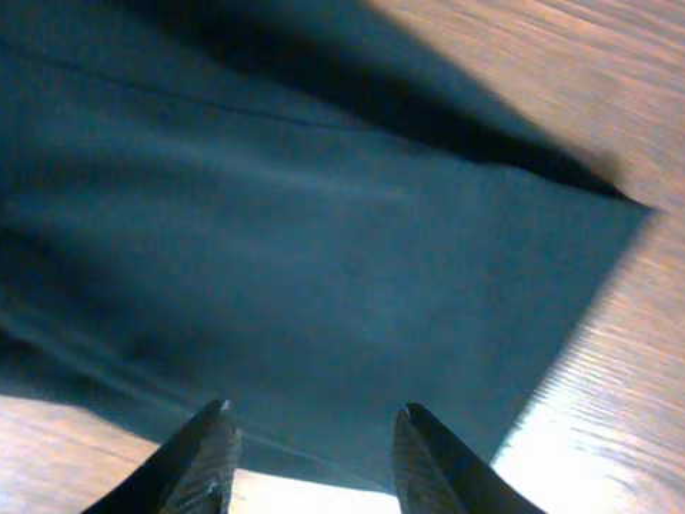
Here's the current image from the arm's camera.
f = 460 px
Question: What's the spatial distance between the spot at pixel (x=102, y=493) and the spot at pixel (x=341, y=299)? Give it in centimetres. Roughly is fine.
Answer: 16

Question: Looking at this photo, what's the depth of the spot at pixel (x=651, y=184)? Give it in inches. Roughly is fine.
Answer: 8

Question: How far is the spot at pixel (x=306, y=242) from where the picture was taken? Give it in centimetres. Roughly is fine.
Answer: 20

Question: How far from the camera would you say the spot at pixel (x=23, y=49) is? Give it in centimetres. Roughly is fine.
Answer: 18

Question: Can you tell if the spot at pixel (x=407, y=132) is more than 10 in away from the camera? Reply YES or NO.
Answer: NO

